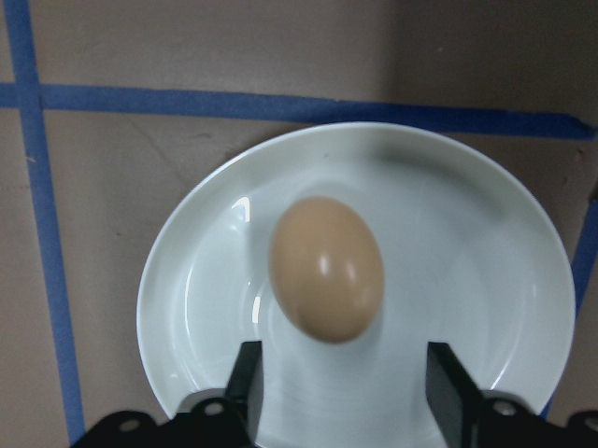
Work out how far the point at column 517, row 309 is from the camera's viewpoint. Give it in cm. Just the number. 18.8
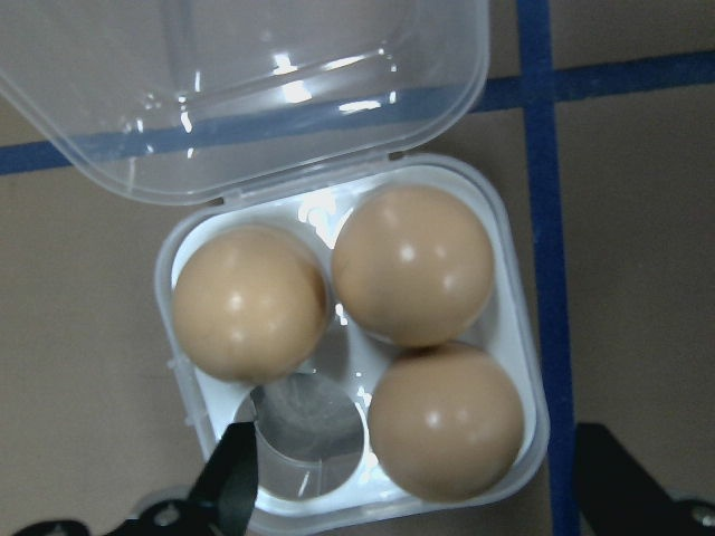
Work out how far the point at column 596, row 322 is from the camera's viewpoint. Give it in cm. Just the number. 17.3
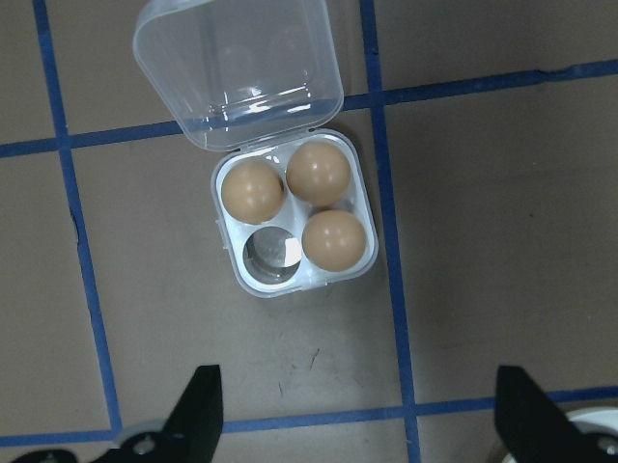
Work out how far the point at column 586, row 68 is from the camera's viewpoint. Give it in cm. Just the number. 30.8
